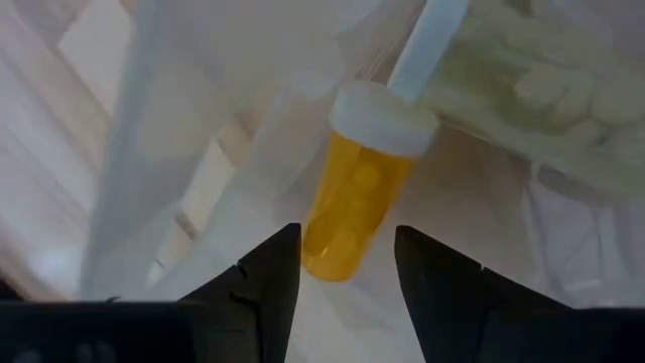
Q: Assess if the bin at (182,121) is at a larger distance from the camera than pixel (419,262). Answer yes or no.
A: yes
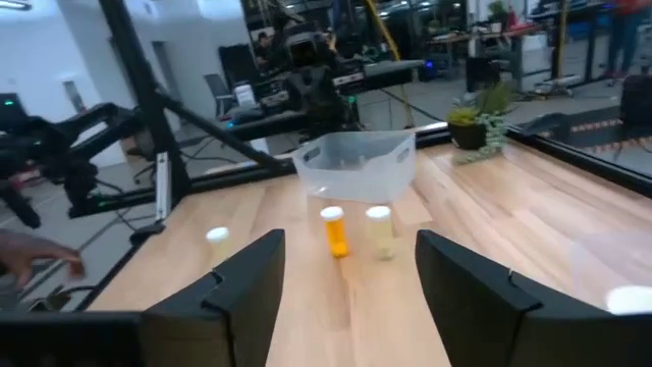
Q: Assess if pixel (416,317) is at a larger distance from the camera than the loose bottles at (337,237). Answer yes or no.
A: no
